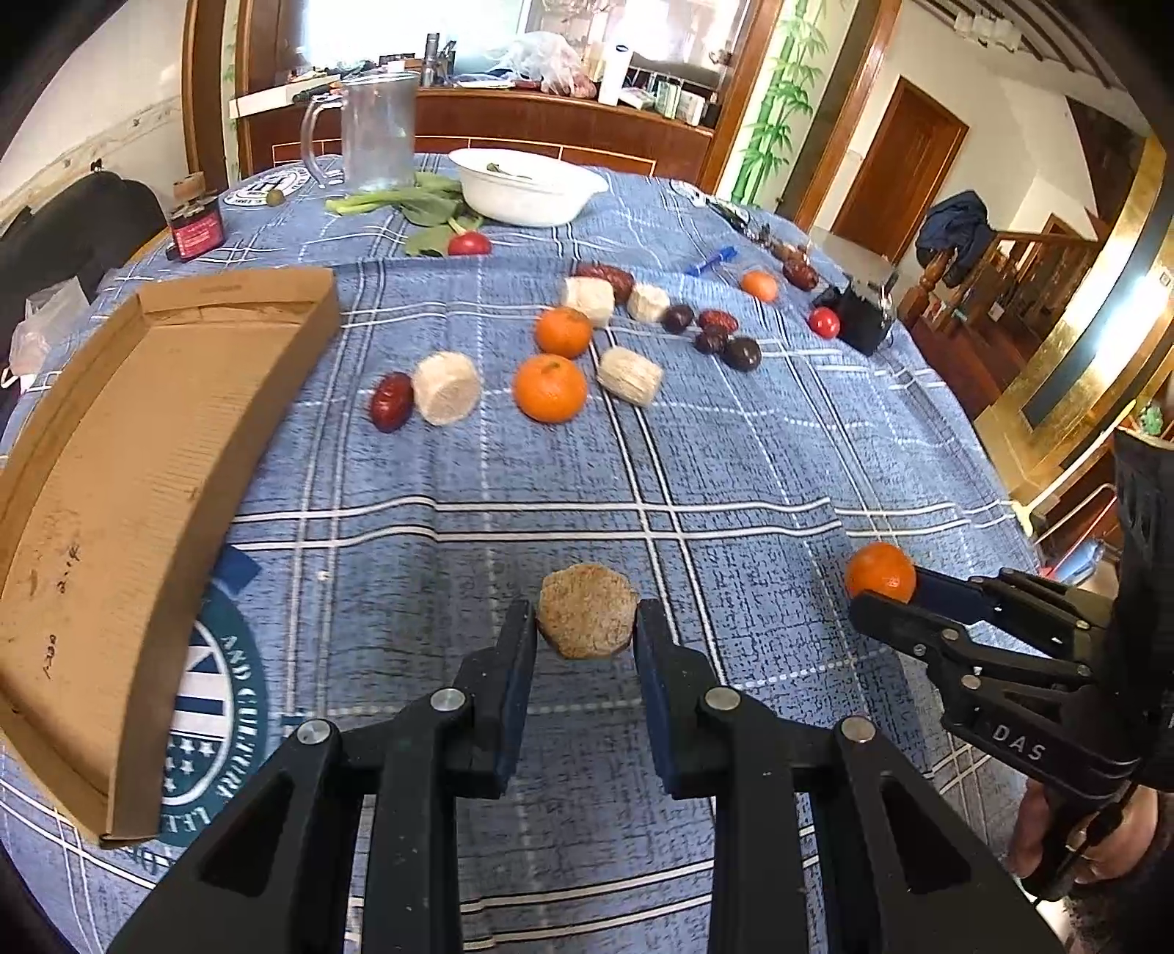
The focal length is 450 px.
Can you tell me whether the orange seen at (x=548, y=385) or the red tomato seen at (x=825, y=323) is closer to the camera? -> orange
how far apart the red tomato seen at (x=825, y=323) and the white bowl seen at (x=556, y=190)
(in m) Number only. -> 0.260
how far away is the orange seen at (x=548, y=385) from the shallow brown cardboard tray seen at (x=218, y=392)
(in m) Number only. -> 0.195
